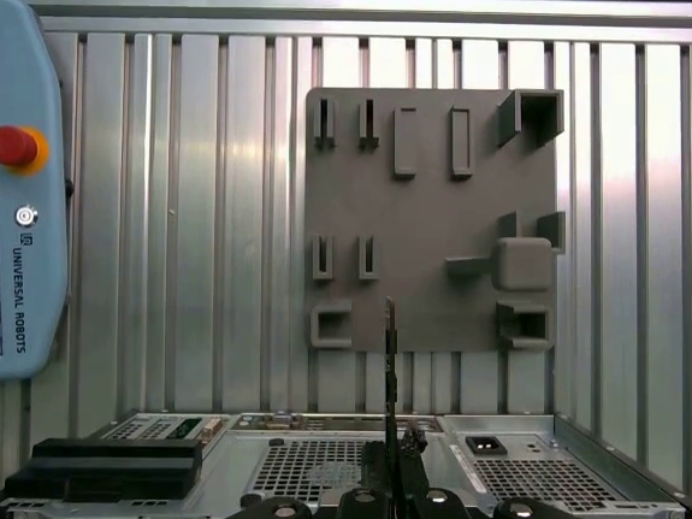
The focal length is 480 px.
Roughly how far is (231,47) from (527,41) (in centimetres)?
25.1

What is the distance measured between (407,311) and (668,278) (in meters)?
0.22

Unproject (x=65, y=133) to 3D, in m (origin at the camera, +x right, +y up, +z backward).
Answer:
(-0.231, 0.104, -0.398)

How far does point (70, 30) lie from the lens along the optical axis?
0.40 meters

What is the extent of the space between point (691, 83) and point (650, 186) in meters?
0.10

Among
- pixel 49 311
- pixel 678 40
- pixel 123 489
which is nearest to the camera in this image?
pixel 123 489

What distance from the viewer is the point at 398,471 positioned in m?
0.13

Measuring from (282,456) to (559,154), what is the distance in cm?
32.1

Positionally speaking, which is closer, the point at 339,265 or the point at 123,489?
the point at 123,489

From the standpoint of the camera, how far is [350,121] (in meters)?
0.39

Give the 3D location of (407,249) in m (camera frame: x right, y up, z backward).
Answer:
(0.050, 0.008, -0.390)

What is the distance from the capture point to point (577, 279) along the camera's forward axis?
0.39 metres

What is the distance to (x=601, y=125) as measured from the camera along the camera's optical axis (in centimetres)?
39.8

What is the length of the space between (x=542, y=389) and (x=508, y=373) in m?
0.03

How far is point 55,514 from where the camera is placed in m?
0.23

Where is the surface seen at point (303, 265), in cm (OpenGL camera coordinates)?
(-3.4, -0.5, -39.5)

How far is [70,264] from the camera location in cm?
39.6

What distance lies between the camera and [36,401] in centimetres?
39.2

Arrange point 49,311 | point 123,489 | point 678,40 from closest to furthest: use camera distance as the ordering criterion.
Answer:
point 123,489
point 49,311
point 678,40

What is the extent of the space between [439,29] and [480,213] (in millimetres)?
161

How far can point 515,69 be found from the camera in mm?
400

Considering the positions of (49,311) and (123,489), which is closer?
(123,489)

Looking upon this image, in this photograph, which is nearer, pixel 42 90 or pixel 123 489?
pixel 123 489
